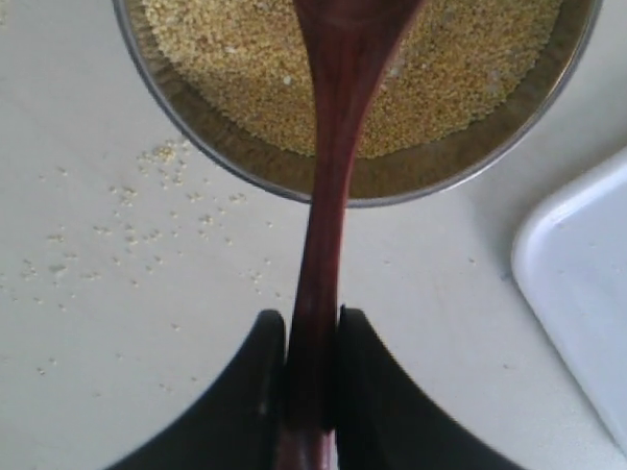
Which one is less deep in the scene, point (591, 132) or point (330, 236)? The nearer one is point (330, 236).
Which one is less deep in the scene, point (606, 346) or point (412, 431)? The nearer one is point (412, 431).
How far away from the viewer does point (620, 45) sit? 8.6 inches, roughly.
Estimate how far from the lens point (398, 256) is. 9.6 inches, roughly.
What distance is point (117, 135) from the camera at? It's roughly 8.4 inches from the lens.
I want to know how far point (398, 256) is from point (620, 45). About 5.2 inches.
Work out how far point (606, 346) is from point (591, 132). About 4.3 inches.
